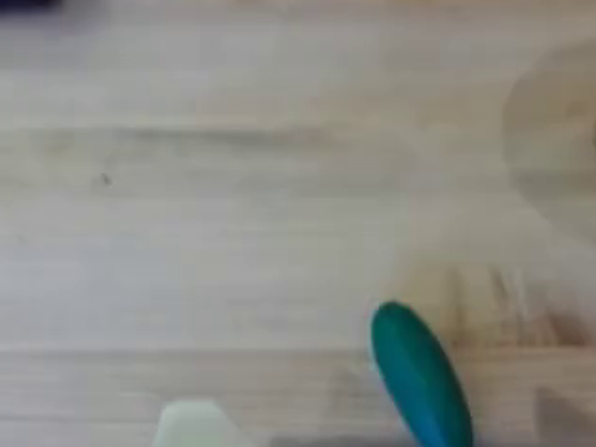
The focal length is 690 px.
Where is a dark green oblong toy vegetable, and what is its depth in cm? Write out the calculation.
Pixel: (410, 356)
Opposite edges: (393, 400), (452, 370)
Apparent span = √((452 − 393)² + (400 − 370)²) = 66 px
Physical span ≈ 3.3 cm
Depth = focal length × physical span / apparent span = 690 × 3.3 / 66 = 34.5 cm
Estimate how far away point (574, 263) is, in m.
0.383
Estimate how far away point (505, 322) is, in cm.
37.5
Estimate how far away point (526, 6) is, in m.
0.433
